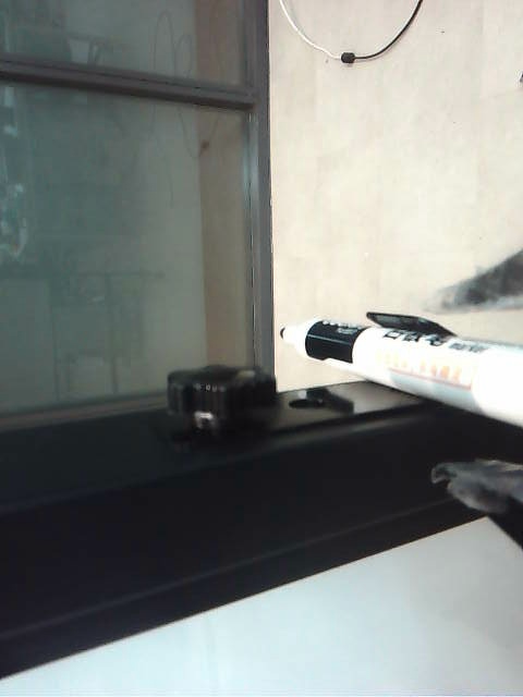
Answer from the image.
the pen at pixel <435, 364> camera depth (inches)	4.2
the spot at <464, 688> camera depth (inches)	18.5
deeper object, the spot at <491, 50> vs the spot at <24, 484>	spot at <491, 50>
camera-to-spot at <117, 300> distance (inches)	66.2
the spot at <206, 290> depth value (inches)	72.1
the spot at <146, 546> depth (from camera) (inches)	3.1
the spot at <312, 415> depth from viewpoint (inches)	4.2
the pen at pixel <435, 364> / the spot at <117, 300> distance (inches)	65.6
